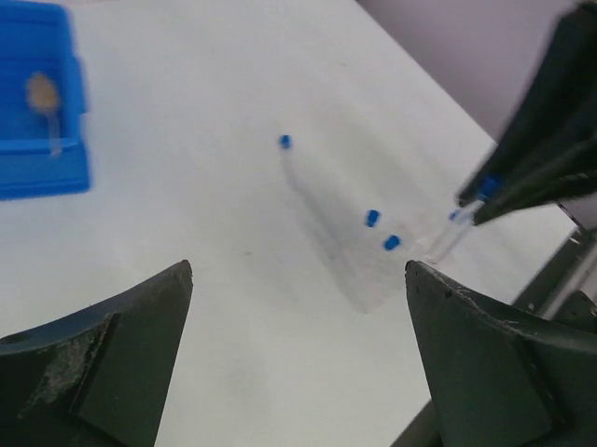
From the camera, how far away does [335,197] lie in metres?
0.492

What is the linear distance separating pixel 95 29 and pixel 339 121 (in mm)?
371

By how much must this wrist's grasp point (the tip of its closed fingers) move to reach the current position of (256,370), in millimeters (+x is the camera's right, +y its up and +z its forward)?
(-43, -124, 209)

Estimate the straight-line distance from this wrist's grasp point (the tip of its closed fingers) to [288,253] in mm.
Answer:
282

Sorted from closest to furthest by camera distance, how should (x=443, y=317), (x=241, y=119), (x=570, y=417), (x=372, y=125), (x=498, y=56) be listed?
1. (x=570, y=417)
2. (x=443, y=317)
3. (x=241, y=119)
4. (x=372, y=125)
5. (x=498, y=56)

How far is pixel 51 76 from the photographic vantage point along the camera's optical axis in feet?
1.394

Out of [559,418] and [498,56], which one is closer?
[559,418]

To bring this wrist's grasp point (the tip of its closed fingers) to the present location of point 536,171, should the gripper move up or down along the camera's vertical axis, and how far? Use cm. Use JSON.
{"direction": "up", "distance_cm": 5.1}

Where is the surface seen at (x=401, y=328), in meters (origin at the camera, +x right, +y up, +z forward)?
(0.118, -0.120, 0.429)

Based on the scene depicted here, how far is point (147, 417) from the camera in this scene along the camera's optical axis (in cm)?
10.7

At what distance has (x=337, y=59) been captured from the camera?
2.116 ft

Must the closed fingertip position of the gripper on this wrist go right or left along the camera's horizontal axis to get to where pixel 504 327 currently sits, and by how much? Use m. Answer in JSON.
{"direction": "right", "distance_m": 0.047}

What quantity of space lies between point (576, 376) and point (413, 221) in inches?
18.66

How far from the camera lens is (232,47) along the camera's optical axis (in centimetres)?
57.6

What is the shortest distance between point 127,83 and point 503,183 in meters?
0.466

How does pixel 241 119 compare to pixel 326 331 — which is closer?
pixel 326 331

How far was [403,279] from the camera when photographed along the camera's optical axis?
462mm

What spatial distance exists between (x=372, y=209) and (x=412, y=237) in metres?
0.067

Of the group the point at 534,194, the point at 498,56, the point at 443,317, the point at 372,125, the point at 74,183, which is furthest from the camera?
the point at 498,56

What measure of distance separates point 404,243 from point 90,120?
0.424 meters

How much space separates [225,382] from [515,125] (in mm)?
318

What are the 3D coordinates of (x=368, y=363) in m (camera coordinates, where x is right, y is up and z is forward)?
(0.073, -0.150, 0.397)

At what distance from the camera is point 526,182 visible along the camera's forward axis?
0.734 feet

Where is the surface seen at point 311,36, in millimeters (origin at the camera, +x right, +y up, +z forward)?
(17, 343, 654)

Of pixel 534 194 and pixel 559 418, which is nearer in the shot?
pixel 559 418

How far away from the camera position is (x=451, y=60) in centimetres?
72.6

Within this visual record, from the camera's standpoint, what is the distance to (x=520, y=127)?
0.734 feet
